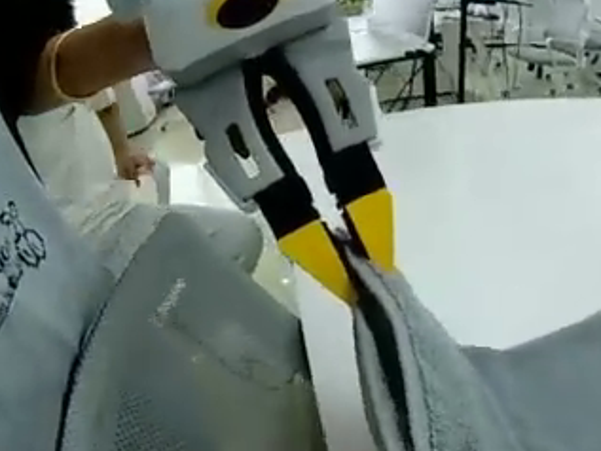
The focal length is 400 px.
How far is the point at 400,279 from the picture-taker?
6.61 inches

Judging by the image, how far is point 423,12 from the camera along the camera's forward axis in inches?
29.49

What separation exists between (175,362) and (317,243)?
152 mm

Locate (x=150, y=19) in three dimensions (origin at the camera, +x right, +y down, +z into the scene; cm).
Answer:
(-5.9, -7.6, 12.7)

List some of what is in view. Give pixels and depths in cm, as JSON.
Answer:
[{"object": "towel", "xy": [575, 421], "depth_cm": 22.3}]

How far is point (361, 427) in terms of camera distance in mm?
282

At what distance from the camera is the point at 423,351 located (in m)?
0.14

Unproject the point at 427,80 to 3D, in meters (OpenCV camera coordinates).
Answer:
(0.312, -0.398, 0.986)

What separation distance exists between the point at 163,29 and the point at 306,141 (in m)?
0.62

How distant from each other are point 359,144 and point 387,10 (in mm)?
926

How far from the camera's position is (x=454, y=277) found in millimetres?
385

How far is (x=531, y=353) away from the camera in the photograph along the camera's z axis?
11.22 inches

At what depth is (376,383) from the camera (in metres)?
0.13

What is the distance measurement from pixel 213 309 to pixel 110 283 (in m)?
0.09

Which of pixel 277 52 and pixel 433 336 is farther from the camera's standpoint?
pixel 277 52

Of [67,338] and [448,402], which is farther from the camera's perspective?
[67,338]

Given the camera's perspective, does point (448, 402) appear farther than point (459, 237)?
No

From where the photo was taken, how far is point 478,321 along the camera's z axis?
0.33 m
